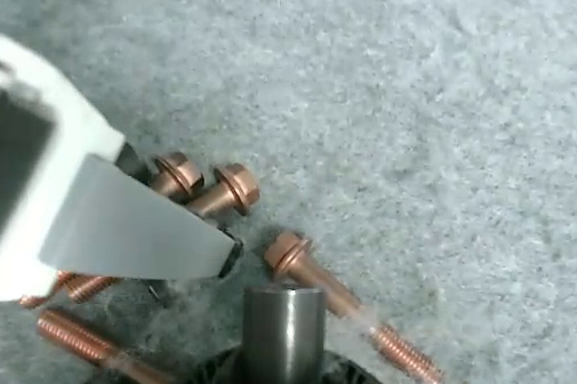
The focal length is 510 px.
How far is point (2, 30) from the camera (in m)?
0.21
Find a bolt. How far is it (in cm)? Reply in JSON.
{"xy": [289, 258], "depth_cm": 16.9}
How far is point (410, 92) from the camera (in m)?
0.22
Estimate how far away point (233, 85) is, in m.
0.21
